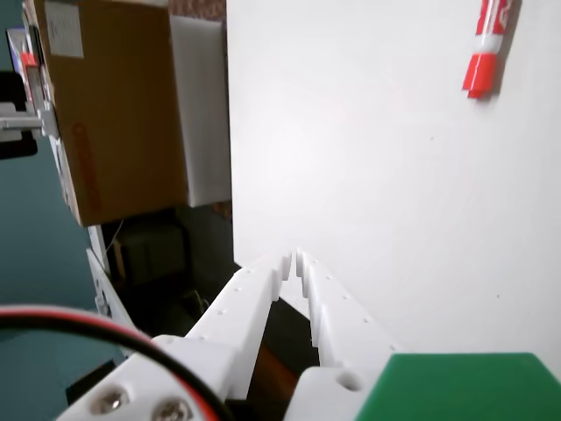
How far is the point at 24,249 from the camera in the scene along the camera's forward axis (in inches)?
115.40

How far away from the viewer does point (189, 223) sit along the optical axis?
2.97 metres

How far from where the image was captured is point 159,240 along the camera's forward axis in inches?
116.54

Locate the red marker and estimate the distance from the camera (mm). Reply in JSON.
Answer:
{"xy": [489, 44], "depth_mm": 198}

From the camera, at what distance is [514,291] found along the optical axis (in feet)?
0.77

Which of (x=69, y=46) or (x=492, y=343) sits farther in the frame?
(x=69, y=46)

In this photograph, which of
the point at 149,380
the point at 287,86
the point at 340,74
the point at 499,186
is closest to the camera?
the point at 149,380

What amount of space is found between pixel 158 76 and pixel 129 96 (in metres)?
0.08

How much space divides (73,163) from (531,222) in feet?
2.44

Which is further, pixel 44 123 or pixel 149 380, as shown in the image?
pixel 44 123

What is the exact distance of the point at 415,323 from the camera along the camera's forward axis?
1.019 ft

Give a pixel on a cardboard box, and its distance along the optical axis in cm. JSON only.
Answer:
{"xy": [114, 106], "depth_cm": 63.8}

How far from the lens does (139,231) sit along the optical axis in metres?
2.94

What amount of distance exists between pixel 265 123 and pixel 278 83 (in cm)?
5.9

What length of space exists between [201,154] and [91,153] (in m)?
0.23

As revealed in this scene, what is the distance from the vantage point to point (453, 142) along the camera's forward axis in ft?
0.80

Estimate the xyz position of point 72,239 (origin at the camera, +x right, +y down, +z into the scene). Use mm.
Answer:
(-2162, 263, 3191)

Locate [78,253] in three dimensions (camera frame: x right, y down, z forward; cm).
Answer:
(-215.1, 42.1, 327.3)

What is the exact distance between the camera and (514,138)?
0.21m
